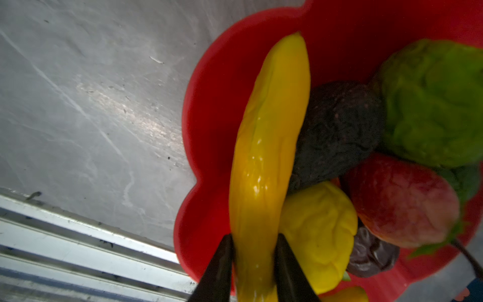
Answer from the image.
Query: Should an alarm that triggers when the green bumpy fruit @ x=428, y=82 is right of the gripper in the camera view stay silent?
Result: no
Query: Does the right side of the frame lie nearer to the green bumpy fruit @ x=428, y=82 than the left side does?
Result: yes
